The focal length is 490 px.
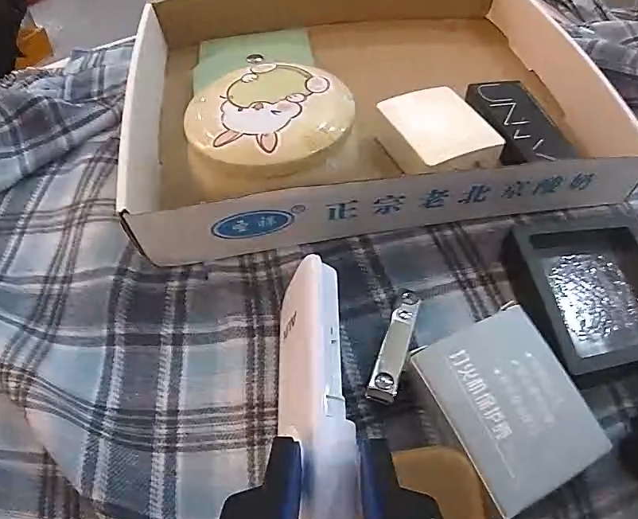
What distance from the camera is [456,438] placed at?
5.58 inches

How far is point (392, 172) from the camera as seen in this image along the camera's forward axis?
23.0 cm

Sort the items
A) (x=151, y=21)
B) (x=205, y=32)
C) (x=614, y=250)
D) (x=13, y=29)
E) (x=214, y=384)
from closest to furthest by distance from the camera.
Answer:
(x=214, y=384) < (x=614, y=250) < (x=151, y=21) < (x=205, y=32) < (x=13, y=29)

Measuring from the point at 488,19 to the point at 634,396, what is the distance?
11.00 inches

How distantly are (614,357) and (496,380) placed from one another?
0.169 ft

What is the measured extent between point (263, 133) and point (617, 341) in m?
0.166

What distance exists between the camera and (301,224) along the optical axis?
0.637ft

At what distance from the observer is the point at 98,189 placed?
0.758 ft

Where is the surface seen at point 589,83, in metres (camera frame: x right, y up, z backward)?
(0.148, 0.104, -0.232)

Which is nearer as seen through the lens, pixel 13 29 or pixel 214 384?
pixel 214 384

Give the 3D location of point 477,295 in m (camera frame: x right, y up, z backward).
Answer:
(0.065, -0.014, -0.192)

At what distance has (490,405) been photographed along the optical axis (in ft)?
0.474

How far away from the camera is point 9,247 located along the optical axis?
219 mm

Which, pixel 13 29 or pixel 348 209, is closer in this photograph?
pixel 348 209

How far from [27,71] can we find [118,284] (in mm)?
225

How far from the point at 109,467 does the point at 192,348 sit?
0.057 meters

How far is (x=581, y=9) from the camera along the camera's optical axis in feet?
1.136

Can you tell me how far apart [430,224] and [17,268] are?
0.199 metres

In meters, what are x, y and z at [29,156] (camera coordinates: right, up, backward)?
(-0.171, 0.067, -0.251)

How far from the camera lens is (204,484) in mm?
150

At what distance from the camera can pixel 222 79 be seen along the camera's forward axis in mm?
202

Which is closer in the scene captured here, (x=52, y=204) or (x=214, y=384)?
(x=214, y=384)

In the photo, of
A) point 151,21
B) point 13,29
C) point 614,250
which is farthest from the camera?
point 13,29
